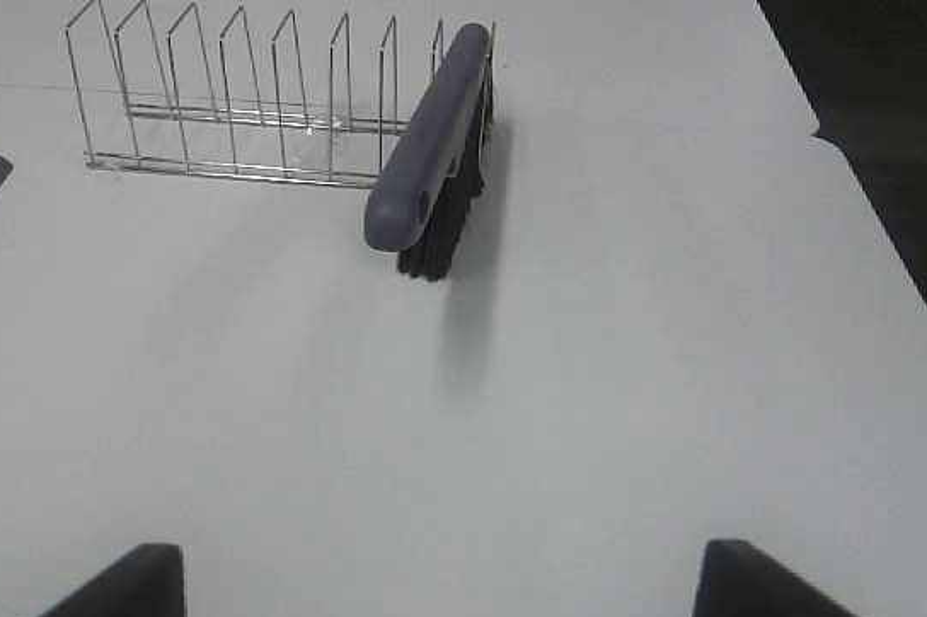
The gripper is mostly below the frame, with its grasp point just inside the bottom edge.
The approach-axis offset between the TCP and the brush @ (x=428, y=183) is 33.4 cm.
